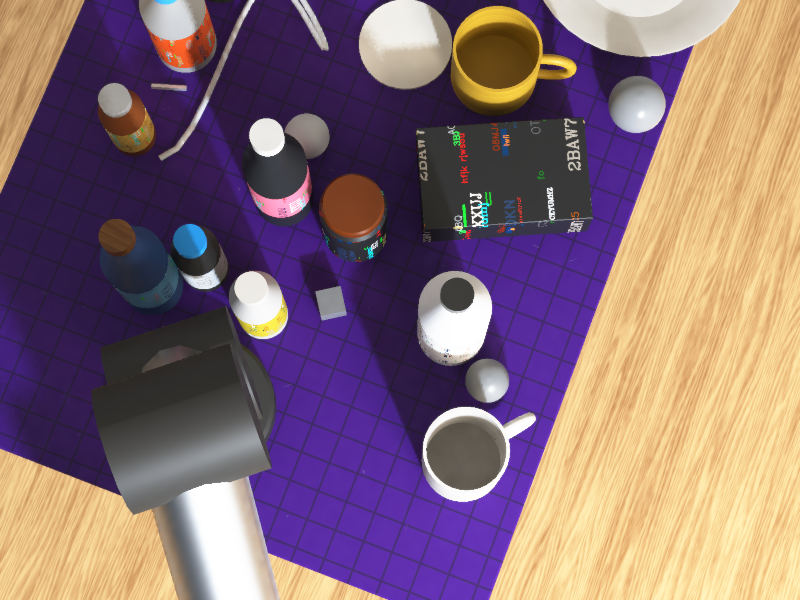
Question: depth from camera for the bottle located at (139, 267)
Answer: 5.2 feet.

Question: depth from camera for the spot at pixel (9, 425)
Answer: 5.6 feet.

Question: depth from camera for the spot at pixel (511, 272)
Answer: 5.7 feet.

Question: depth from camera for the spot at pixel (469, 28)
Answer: 5.7 feet.

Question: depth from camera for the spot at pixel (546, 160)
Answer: 5.6 feet.

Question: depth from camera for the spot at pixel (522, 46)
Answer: 5.8 feet.

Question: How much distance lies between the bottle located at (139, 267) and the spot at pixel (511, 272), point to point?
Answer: 1.3 feet.

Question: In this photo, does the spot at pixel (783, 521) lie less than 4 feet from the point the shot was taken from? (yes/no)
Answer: No.

